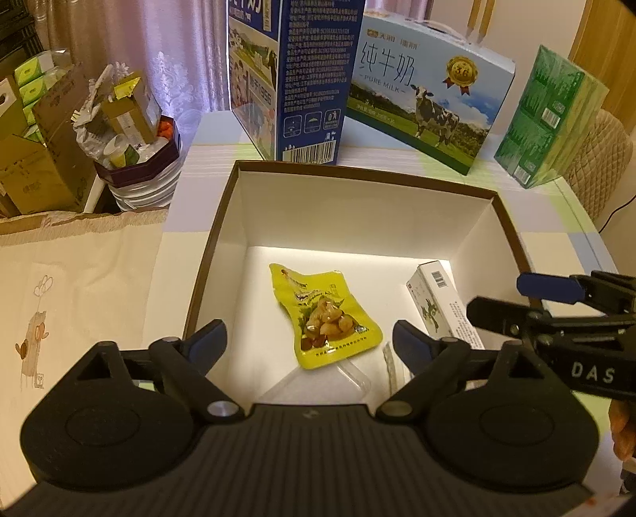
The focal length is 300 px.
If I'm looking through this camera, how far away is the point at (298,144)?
Maybe 0.342 metres.
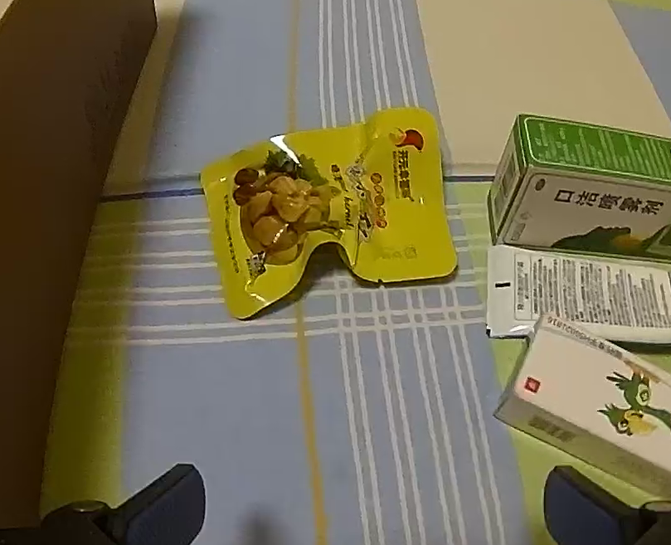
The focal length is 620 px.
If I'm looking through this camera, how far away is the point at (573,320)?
Maybe 0.241 metres.
